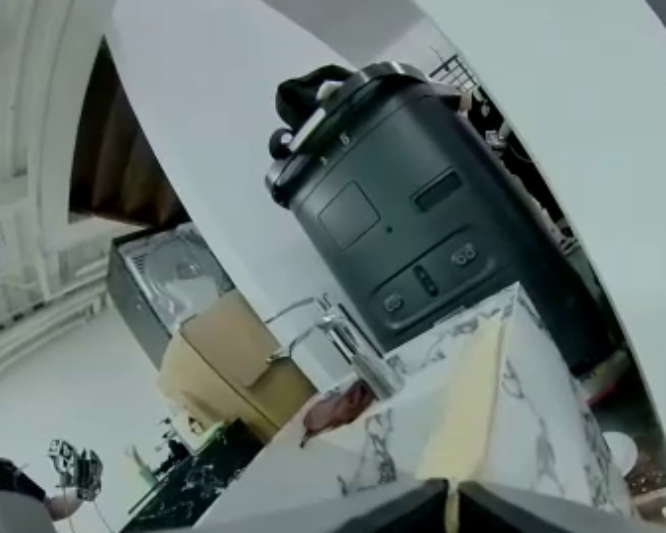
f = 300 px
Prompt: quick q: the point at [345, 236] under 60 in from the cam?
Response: Yes

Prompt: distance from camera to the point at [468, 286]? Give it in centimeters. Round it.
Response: 65 cm

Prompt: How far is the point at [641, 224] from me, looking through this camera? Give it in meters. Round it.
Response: 0.21 m

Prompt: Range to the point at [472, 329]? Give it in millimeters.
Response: 328 mm

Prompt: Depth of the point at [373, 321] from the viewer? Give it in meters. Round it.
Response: 0.85 m

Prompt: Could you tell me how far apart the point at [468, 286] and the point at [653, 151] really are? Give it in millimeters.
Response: 499 mm

